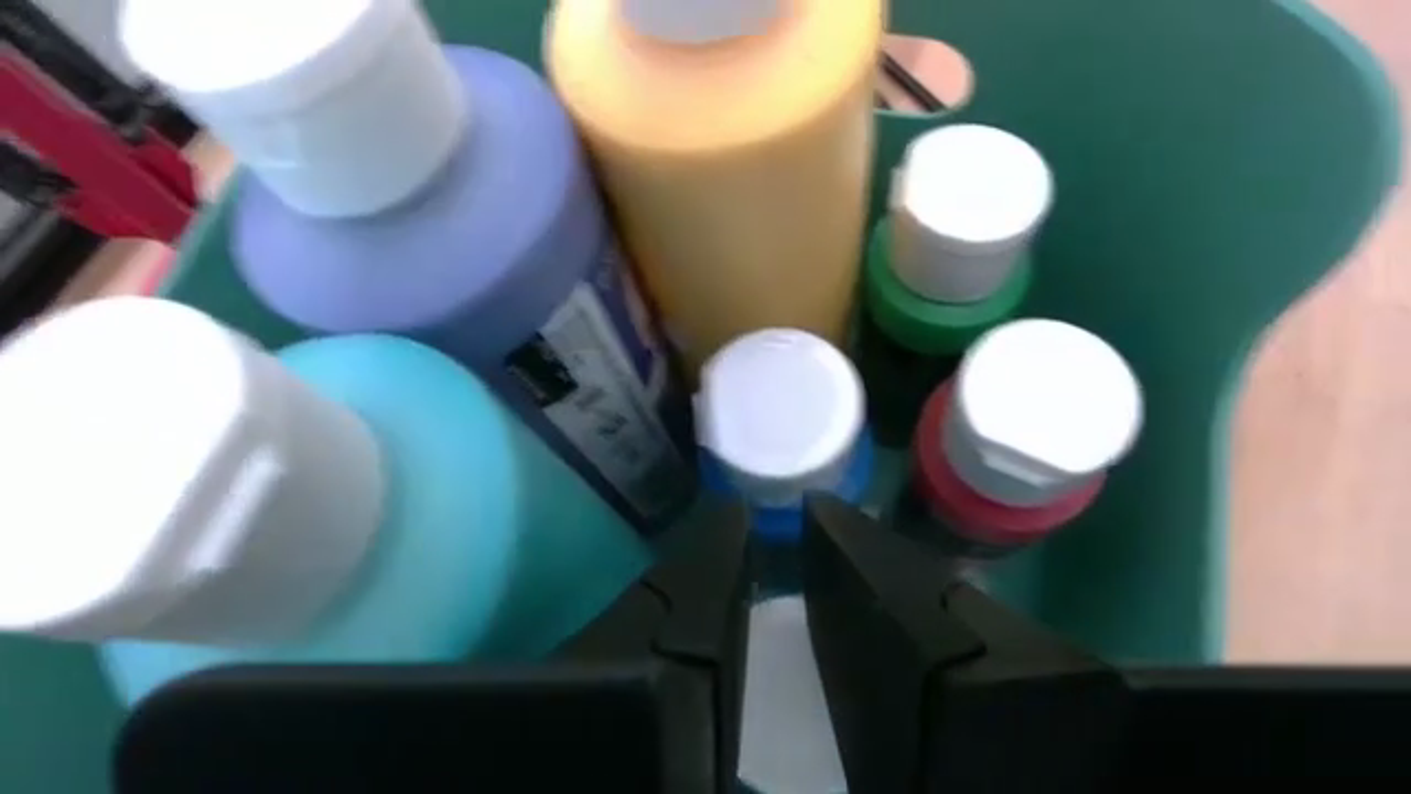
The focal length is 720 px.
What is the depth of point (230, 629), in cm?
6.2
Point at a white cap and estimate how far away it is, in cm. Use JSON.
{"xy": [192, 475], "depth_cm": 5.4}
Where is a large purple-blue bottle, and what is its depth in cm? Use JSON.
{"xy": [424, 232], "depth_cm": 8.9}
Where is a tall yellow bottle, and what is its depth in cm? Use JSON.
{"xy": [713, 87], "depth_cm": 9.3}
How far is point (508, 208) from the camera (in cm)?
9.3
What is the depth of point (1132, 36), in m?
0.128
